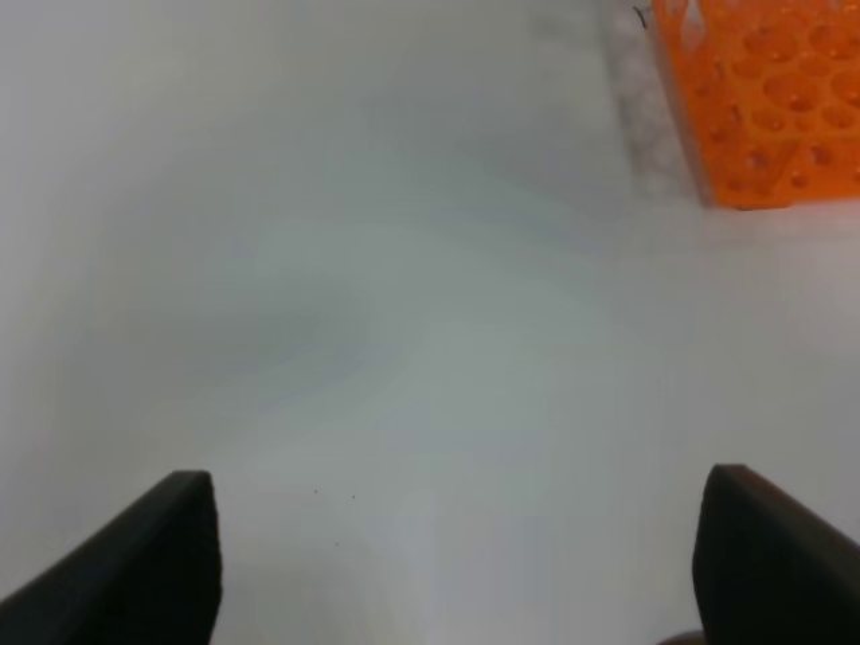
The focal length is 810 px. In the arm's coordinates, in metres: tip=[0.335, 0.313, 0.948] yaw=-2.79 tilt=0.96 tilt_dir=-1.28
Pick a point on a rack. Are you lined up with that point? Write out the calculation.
Rack: at (766, 101)
Spot straight below the gripper: below the picture
Gap right in the picture ≈ 0.178 m
Gap up in the picture ≈ 0.274 m
Picture right, in the arm's axes = (cos(yaw), sin(yaw)) = (cos(-2.79), sin(-2.79)) = (-0.939, -0.344)
Picture up, in the arm's axes = (-sin(yaw), cos(yaw)) = (0.344, -0.939)
Move = gap right × picture right + gap up × picture up = 0.178 × (-0.939, -0.344) + 0.274 × (0.344, -0.939) = (-0.073, -0.319) m
New position = tip + move = (0.335, 0.313) + (-0.073, -0.319) = (0.262, -0.006) m
Length of the move = √((-0.073)² + (-0.319)²) = 0.327 m
Lined up (within 0.02 m)? 0.327 ≥ 0.02, so no
